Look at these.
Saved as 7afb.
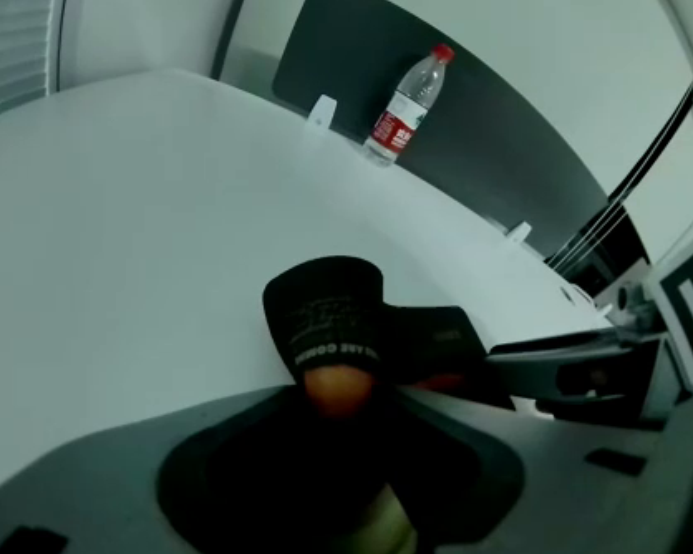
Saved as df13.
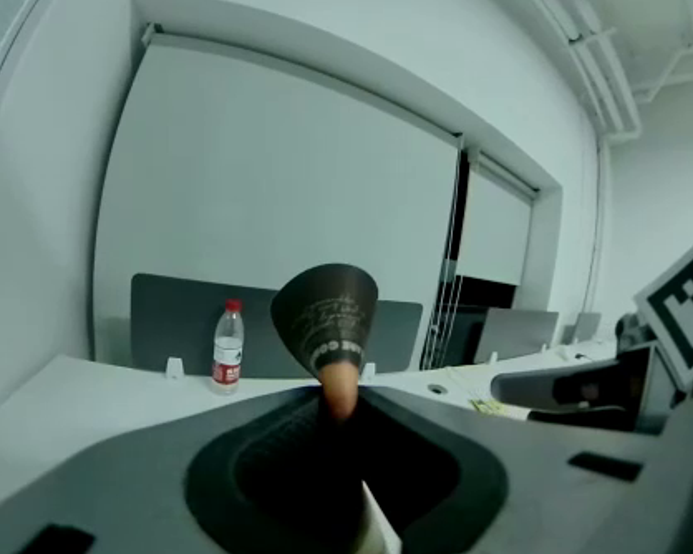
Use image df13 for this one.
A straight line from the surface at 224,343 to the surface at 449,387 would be 68.3 centimeters long.
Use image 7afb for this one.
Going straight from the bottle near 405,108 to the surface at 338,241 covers 27.4 centimeters.
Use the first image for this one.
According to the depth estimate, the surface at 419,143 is 43.7 centimeters from the camera.
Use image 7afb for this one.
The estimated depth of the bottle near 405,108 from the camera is 33.9 centimeters.
